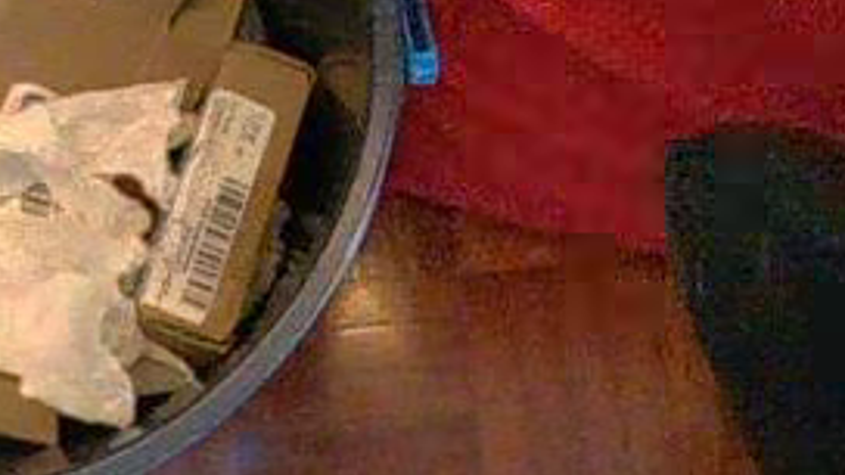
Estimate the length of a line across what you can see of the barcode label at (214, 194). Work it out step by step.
Real span ≈ 9.8 cm
Endpoints: (171, 314), (248, 101)
Apparent span = √((248 − 171)² + (314 − 101)²) = 226 px
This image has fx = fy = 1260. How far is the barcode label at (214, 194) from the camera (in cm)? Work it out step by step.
Distance from the camera = focal length × real span ÷ apparent span = 1260 × 9.8 ÷ 226 = 54.6 cm
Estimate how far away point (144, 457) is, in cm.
39.4
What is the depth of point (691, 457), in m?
0.704
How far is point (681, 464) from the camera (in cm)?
70.3
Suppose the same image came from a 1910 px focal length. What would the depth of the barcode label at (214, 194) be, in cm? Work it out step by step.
Distance from the camera = focal length × real span ÷ apparent span = 1910 × 9.8 ÷ 226 = 82.8 cm
